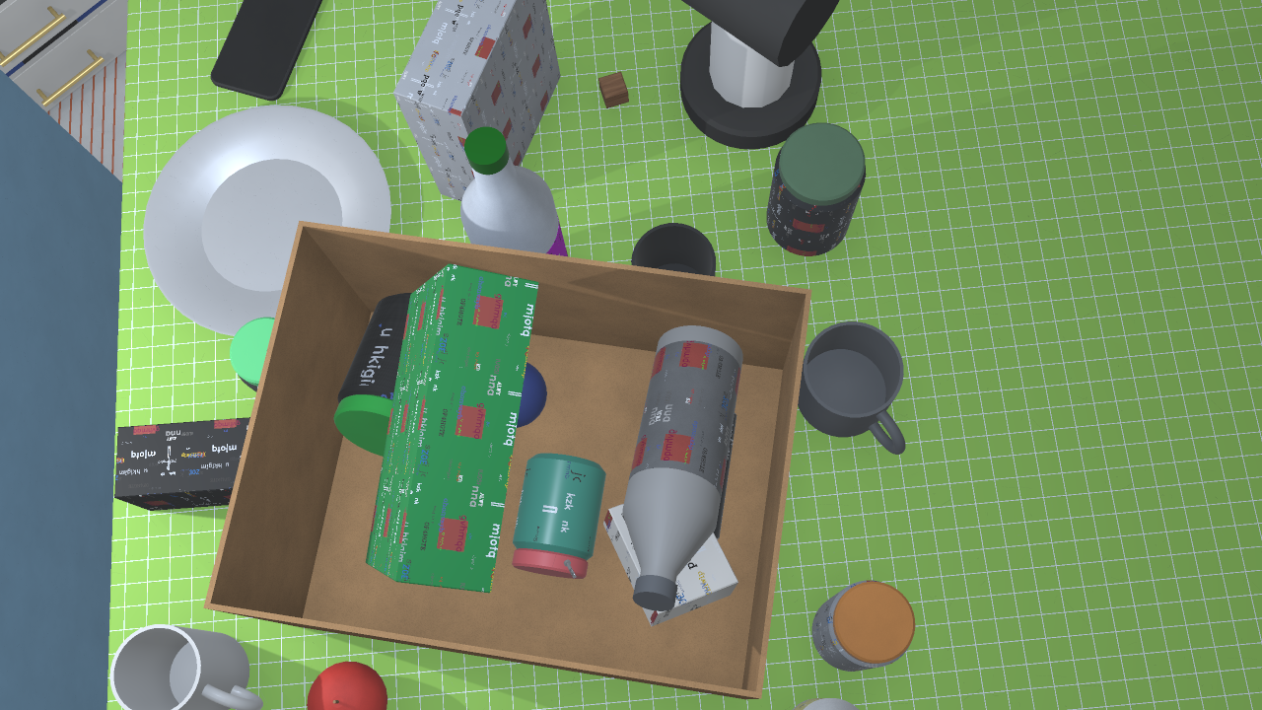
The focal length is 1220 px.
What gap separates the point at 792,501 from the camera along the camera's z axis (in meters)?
1.093

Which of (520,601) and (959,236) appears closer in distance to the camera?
(520,601)

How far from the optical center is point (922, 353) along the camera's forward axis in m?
1.126

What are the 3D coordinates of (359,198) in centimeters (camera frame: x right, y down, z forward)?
(-26.3, -15.1, 118.0)

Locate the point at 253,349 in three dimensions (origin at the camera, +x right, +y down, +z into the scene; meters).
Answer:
(-0.312, -0.004, 1.006)

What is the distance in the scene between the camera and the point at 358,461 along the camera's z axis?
1.116m

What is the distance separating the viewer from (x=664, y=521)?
862 millimetres

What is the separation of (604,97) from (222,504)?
0.525 metres

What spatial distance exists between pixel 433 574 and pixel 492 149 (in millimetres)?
302

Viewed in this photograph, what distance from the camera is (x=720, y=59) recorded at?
1109 millimetres

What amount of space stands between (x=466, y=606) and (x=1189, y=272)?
73.4 centimetres

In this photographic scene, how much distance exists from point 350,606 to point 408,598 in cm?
5.2

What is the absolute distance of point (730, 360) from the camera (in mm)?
948

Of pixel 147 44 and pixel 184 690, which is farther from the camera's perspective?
pixel 147 44

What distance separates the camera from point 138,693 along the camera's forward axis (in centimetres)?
99.7

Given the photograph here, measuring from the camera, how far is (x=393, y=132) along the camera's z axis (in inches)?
47.62

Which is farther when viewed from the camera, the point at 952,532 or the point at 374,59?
the point at 374,59
